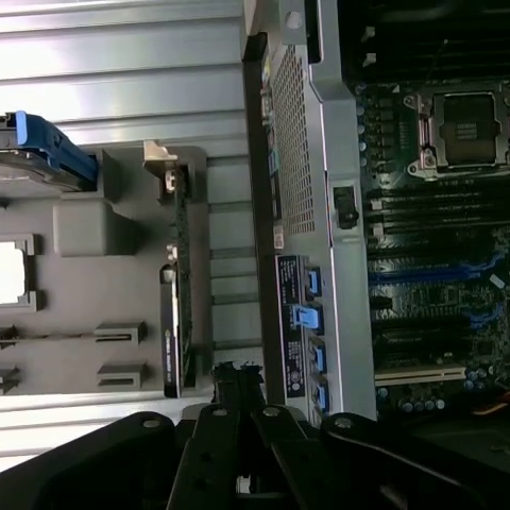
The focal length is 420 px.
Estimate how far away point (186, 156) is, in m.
0.351
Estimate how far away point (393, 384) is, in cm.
33.4
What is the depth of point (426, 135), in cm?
33.6
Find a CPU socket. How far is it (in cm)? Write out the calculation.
Location: (468, 124)
Edge pixels: (462, 85), (468, 176)
Apparent size = sqrt((468 - 462)^2 + (176 - 85)^2) = 91 px
Actual size: about 7.4 cm
Depth = focal length * actual size / apparent size = 420 * 7.4 / 91 = 34.2 cm
